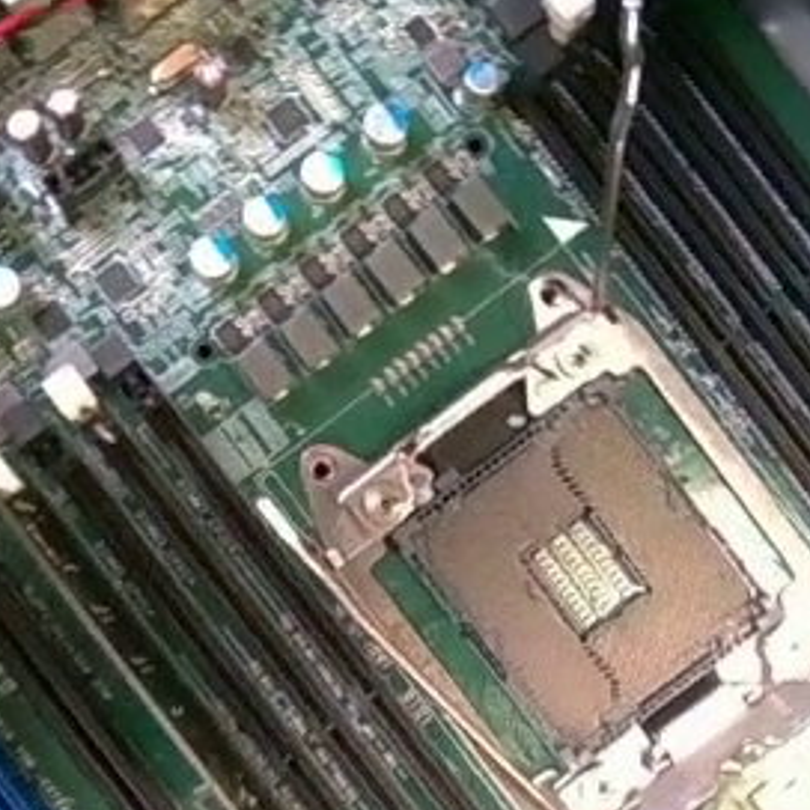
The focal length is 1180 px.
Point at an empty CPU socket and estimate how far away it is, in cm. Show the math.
Location: (600, 570)
Opposite edges: (499, 452), (682, 687)
Size in the image = sqrt((682 - 499)**2 + (687 - 452)**2) = 298 px
Physical size ~ 5.8 cm
Distance = focal length * physical size / size in the image = 1180 * 5.8 / 298 = 23.0 cm
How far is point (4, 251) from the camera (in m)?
0.231
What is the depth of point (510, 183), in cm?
22.8
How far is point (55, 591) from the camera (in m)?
0.232
